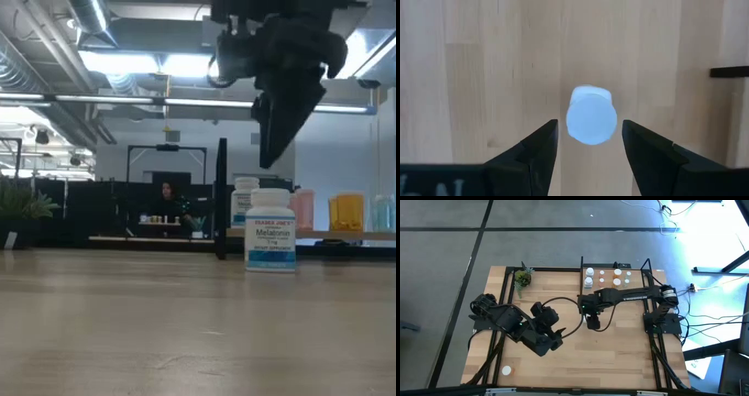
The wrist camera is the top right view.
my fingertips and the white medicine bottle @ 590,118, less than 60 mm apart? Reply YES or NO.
YES
